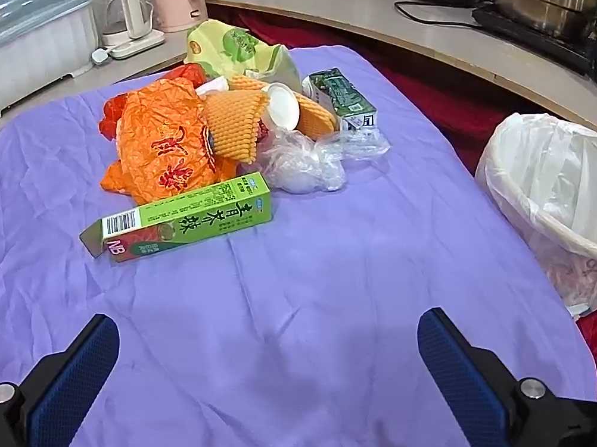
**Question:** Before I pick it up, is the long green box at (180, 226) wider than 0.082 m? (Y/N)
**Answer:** N

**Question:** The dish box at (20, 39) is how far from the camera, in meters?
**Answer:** The camera is 0.592 m from the dish box at (20, 39).

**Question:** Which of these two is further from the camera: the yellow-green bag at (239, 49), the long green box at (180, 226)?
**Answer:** The yellow-green bag is the farther one.

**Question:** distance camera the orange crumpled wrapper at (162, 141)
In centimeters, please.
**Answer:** Somewhere near 33.9 cm.

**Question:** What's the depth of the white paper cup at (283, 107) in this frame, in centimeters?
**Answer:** Looks like 36.9 cm.

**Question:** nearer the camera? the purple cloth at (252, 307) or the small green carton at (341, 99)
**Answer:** Pretty sure it's the purple cloth.

